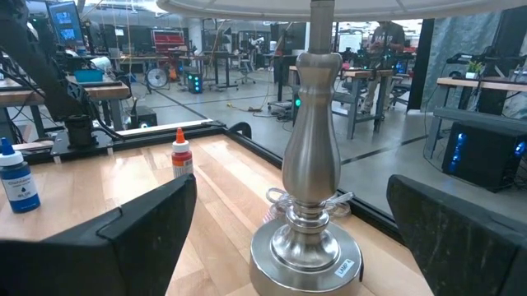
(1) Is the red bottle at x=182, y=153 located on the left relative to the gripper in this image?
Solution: yes
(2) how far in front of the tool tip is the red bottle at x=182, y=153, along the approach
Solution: 32.7 centimetres
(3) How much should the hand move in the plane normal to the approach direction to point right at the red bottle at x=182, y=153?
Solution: left 14.8 centimetres and down 11.3 centimetres
